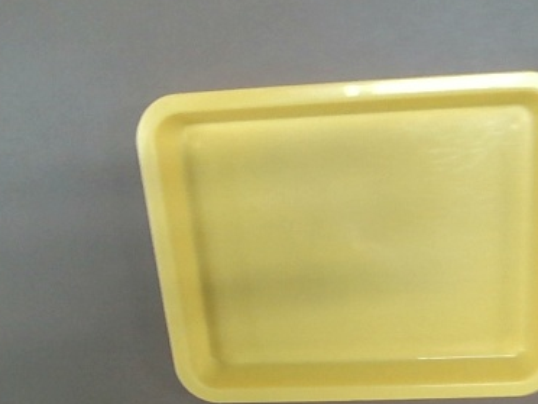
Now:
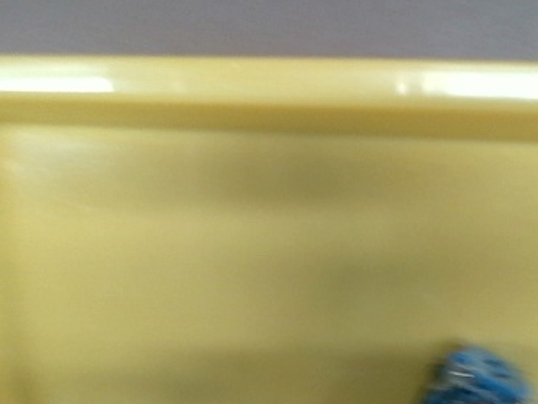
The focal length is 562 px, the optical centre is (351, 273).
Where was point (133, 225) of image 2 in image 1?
[264, 169]
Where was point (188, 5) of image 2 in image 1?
[288, 60]
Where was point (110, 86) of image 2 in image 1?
[260, 101]
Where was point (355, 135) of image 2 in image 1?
[371, 113]
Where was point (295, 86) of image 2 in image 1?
[346, 93]
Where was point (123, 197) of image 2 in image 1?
[258, 156]
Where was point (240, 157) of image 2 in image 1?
[317, 129]
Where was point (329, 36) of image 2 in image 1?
[355, 69]
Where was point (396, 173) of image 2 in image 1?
[392, 128]
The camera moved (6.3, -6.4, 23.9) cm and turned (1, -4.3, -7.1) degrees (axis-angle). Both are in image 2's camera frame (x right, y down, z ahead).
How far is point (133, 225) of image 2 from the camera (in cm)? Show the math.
In image 1: (264, 169)
Lens distortion: small
With the camera's turn undone = (264, 169) rotated by (-1, 4.3, 7.1) degrees = (320, 173)
Disparity in x = 320 - 133 = 187 px
Pixels from centre = 320 - 351 = -31 px
Depth = (focal length * move right - pixels from centre * move ahead) / disparity = (562 * 6.3 - (-31) * 23.9) / 187 = (3540.6 - (-740.9)) / 187 = 4281.5 / 187 = 22.9 cm
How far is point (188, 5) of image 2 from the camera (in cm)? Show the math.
In image 1: (288, 60)
Lens distortion: small
With the camera's turn undone = (288, 60) rotated by (-1, 4.3, 7.1) degrees = (356, 68)
Disparity in x = 356 - 188 = 168 px
Pixels from centre = 356 - 351 = 5 px
Depth = (focal length * move right - pixels from centre * move ahead) / disparity = (562 * 6.3 - 5 * 23.9) / 168 = (3540.6 - 119.5) / 168 = 3421.1 / 168 = 20.4 cm
